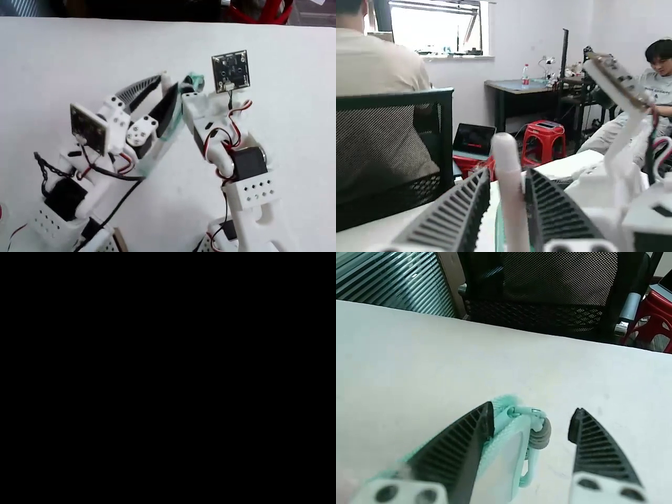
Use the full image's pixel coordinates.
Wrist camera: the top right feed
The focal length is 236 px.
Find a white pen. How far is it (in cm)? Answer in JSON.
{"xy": [508, 179], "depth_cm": 12.8}
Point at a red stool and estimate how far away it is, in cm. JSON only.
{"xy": [545, 137], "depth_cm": 198.5}
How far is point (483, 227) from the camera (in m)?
0.462
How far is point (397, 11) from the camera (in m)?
2.013
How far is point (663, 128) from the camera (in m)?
1.448
